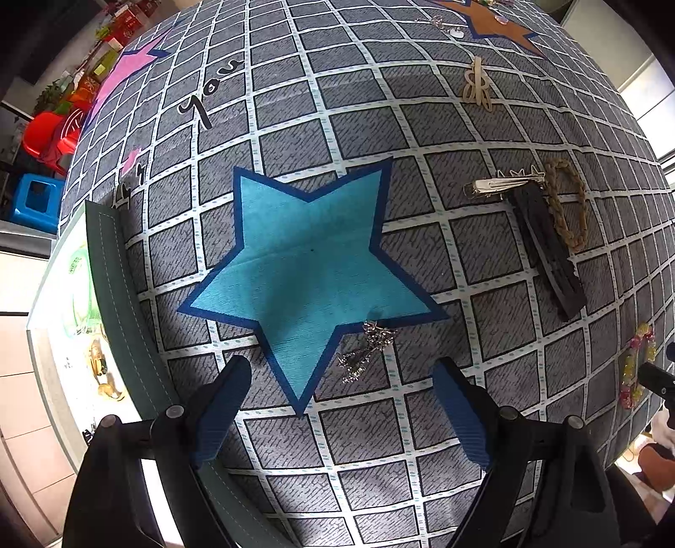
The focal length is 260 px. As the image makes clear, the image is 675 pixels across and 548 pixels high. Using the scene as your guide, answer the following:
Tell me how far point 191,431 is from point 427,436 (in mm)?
108

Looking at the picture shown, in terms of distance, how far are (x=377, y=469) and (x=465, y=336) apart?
0.08 metres

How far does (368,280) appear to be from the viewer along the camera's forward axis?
4.68 inches

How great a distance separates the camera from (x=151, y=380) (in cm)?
10.7

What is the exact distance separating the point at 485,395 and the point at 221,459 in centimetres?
14.4

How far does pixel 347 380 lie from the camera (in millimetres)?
117

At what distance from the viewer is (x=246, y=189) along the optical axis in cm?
12.6

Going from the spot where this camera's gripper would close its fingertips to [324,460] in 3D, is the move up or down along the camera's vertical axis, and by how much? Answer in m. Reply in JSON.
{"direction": "down", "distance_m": 0.055}

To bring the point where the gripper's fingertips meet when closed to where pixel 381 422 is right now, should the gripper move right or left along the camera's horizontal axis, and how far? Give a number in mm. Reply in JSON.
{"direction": "right", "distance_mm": 20}

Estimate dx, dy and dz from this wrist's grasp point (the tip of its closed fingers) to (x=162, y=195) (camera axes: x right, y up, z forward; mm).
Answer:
(-114, 95, 1)

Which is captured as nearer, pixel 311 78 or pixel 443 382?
pixel 443 382

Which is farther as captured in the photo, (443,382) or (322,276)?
(322,276)

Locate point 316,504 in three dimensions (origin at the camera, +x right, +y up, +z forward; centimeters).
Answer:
(-1.4, -12.6, 11.3)

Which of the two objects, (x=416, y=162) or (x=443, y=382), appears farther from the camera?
(x=416, y=162)

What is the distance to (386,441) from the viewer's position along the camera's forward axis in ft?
0.37

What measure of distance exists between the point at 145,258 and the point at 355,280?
5.14 inches

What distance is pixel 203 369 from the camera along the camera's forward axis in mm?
123

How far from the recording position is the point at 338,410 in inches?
4.57

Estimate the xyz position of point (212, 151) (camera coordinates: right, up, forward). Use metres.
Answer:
(-0.079, 0.084, 0.131)

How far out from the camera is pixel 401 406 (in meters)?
0.11

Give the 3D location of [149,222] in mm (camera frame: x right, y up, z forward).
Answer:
(-122, 42, 130)

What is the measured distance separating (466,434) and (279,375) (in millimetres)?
88

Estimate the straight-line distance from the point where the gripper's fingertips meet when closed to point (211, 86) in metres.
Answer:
0.21

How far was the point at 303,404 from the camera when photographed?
11.8 centimetres

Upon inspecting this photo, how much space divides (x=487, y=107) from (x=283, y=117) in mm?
131
